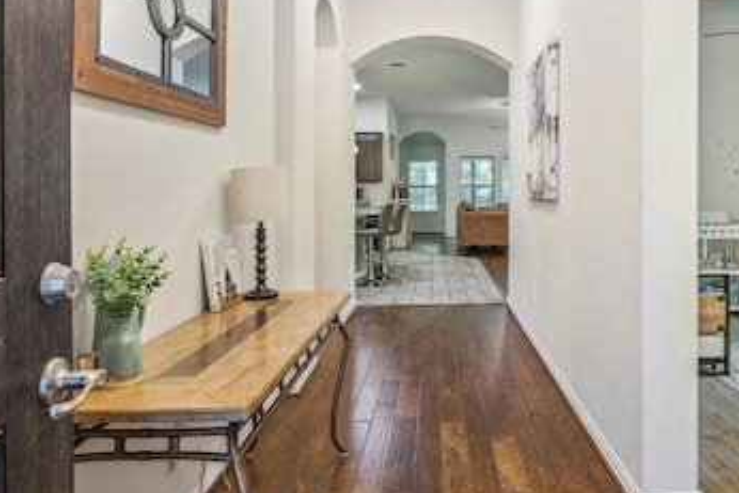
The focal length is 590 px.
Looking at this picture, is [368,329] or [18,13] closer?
[18,13]

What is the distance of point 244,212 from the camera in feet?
8.13

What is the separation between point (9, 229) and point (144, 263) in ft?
2.59

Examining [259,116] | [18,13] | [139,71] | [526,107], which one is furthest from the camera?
[526,107]

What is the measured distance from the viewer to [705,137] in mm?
5449

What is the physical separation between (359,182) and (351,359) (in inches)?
284

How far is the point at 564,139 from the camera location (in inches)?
131

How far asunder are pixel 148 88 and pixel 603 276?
1.94 meters

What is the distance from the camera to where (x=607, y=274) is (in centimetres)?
249

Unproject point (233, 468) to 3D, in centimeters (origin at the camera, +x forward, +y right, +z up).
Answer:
(140, -28, -48)

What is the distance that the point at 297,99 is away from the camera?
3.58 metres

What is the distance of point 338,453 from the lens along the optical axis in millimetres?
2782

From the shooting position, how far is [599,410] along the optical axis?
265 cm

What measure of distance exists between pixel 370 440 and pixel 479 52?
3.86 meters

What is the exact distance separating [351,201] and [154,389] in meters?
4.36

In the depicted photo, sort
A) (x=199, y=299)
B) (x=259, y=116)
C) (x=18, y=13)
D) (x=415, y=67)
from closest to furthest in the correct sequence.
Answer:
(x=18, y=13) → (x=199, y=299) → (x=259, y=116) → (x=415, y=67)

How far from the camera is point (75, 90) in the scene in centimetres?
154

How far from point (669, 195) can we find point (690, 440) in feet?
2.93

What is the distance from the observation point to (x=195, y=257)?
90.6 inches

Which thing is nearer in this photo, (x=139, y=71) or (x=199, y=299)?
(x=139, y=71)

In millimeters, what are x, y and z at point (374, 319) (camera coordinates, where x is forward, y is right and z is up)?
(5408, 86, -621)

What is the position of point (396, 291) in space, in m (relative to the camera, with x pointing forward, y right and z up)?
(6.79, 0.34, -0.48)

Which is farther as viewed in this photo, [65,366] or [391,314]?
[391,314]
